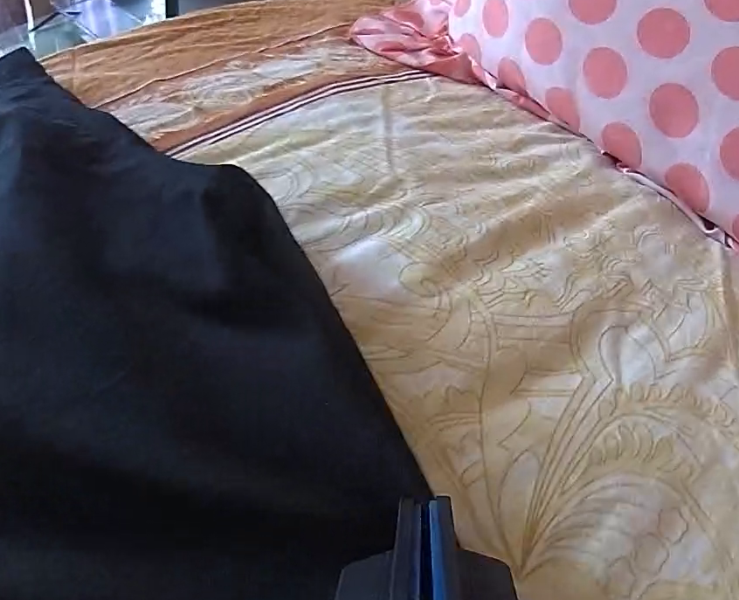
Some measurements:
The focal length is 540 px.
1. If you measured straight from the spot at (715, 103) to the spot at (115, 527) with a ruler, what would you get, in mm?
roughly 286 millimetres
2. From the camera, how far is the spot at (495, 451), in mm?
roughly 146 millimetres
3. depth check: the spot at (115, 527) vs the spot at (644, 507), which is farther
the spot at (644, 507)
